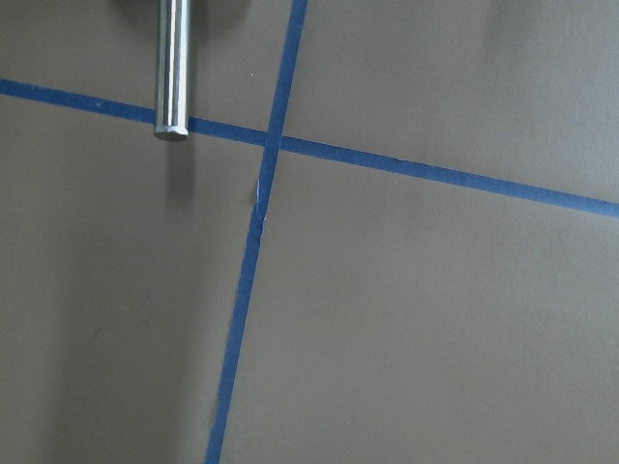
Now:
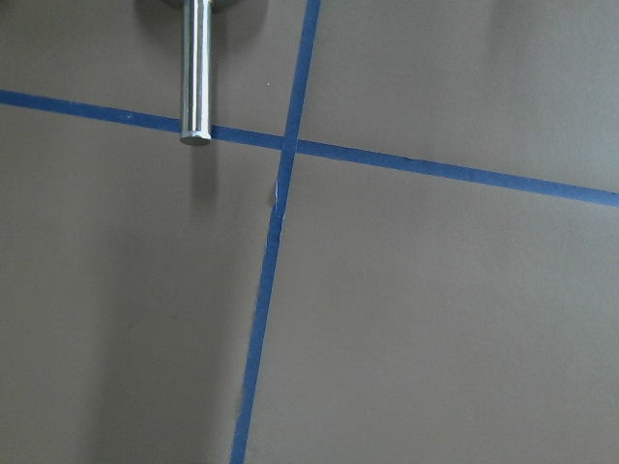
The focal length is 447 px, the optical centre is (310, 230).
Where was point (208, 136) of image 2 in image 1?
[185, 132]
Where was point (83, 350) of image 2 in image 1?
[46, 356]
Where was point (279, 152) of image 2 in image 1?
[261, 148]
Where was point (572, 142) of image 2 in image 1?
[565, 148]
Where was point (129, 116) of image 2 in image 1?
[98, 104]
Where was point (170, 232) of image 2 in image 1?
[142, 231]
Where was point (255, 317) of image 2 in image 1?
[233, 323]
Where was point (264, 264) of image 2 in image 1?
[243, 267]
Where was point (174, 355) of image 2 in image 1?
[145, 362]
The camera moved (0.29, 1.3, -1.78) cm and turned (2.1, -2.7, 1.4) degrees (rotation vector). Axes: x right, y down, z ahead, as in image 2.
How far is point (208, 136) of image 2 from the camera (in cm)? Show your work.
In image 1: (185, 132)
Lens distortion: small
Without the rotation = (185, 132) rotated by (-2.1, 2.7, -1.4) degrees = (206, 153)
Shift in y = 153 - 136 = 17 px
Pixels from centre = 153 - 230 = -77 px
Depth = (focal length * move down - pixels from centre * move ahead) / shift = (447 * 1.3 - (-77) * (-1.78)) / 17 = (581.1 - 137.06) / 17 = 444.04 / 17 = 26.1 cm
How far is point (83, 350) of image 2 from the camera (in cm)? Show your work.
In image 1: (46, 356)
Lens distortion: small
Without the rotation = (46, 356) rotated by (-2.1, 2.7, -1.4) degrees = (74, 376)
Shift in y = 376 - 350 = 26 px
Pixels from centre = 376 - 230 = 146 px
Depth = (focal length * move down - pixels from centre * move ahead) / shift = (447 * 1.3 - 146 * (-1.78)) / 26 = (581.1 - (-259.88)) / 26 = 840.98 / 26 = 32.3 cm
